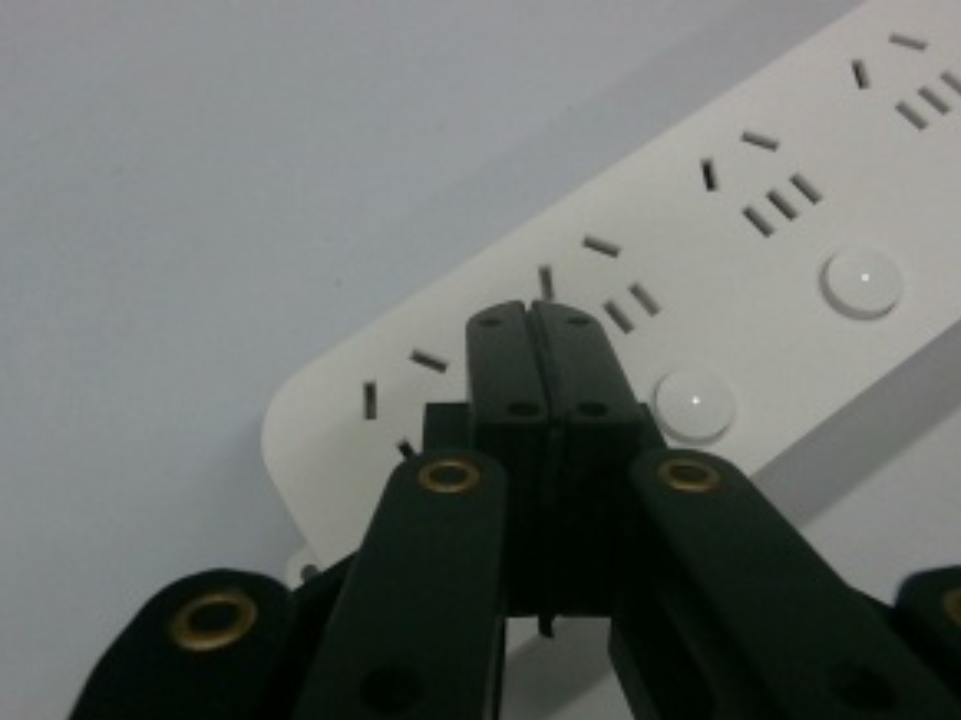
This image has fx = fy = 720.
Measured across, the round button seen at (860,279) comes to 15 millimeters.
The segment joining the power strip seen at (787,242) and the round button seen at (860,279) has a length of 15 millimeters.
